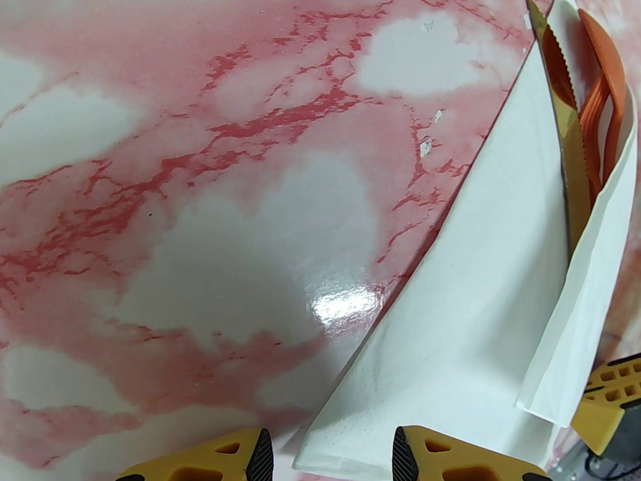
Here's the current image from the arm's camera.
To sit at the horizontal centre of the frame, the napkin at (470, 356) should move left.
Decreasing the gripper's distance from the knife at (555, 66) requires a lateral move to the right.
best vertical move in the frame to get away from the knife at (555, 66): down
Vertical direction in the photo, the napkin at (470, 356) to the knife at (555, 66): up.
